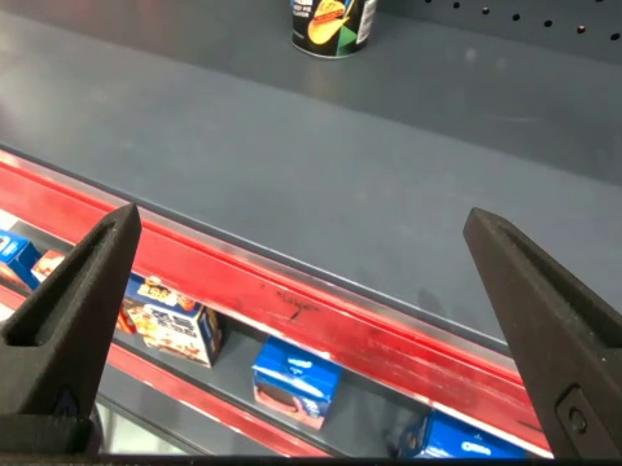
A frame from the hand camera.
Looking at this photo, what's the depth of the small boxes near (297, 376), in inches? 17.2
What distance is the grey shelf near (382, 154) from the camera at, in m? 0.324
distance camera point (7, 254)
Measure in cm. 55.3
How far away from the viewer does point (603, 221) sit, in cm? 30.1
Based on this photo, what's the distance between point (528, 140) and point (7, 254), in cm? 63.0
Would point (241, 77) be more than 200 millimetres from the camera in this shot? yes
